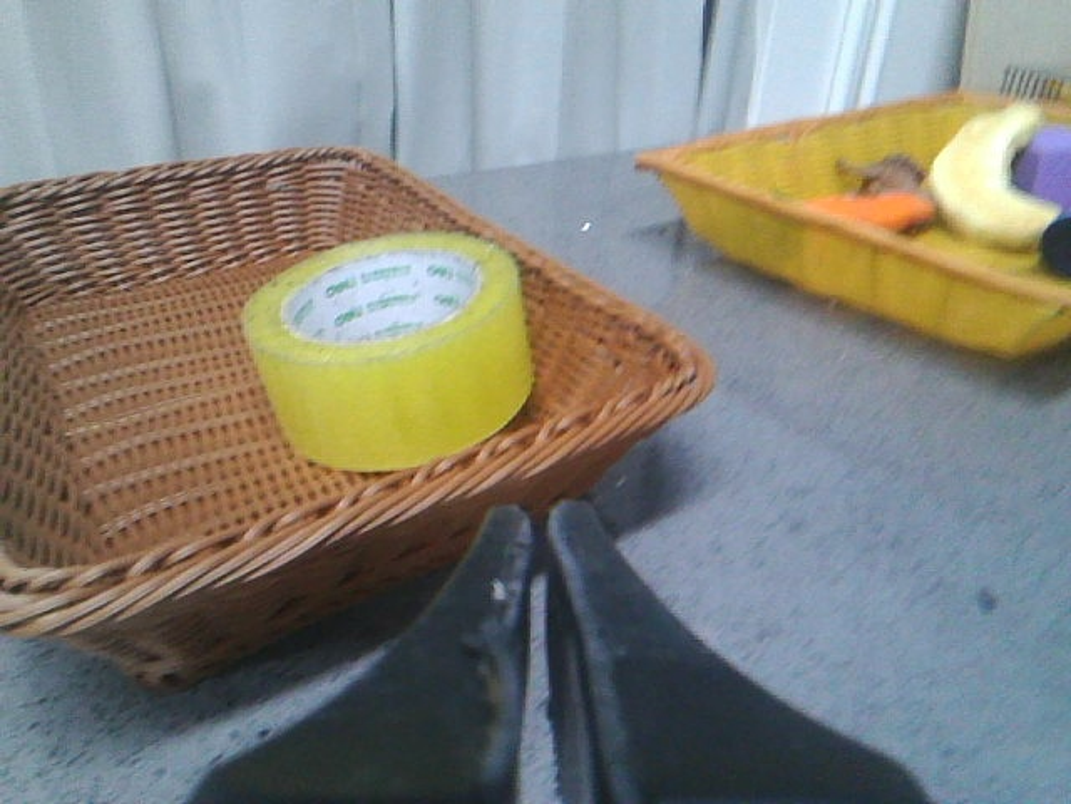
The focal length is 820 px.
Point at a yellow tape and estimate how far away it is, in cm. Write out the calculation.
Location: (389, 342)
Opposite edges: (268, 392), (520, 308)
Apparent span = √((520 − 268)² + (392 − 308)²) = 266 px
Real span ≈ 10.1 cm
Depth = focal length × real span ÷ apparent span = 820 × 10.1 ÷ 266 = 31.1 cm
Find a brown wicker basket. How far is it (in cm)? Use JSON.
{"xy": [191, 582], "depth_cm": 19.7}
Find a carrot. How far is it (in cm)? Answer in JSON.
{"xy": [891, 210], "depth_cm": 54.1}
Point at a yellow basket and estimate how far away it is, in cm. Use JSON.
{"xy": [968, 293], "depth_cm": 40.0}
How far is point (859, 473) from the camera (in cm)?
35.2
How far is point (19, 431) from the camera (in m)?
0.305
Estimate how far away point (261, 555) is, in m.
0.205
